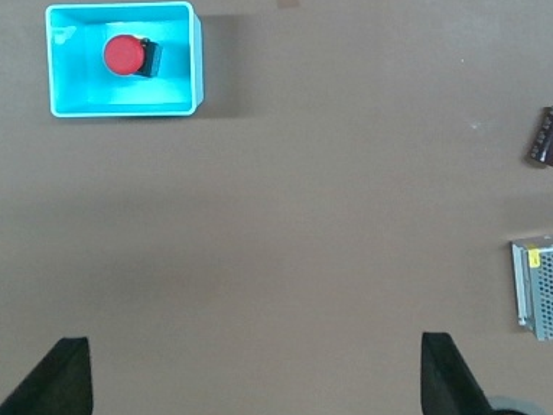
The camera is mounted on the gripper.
Tell me if the cyan box at (195, 58) is further right than the fingers.
no
how far till the fingertips are even with the cyan box at (195, 58)
About 40.1 cm, forward only.
Relative to the gripper, is the red button at (124, 52) on the left?
yes
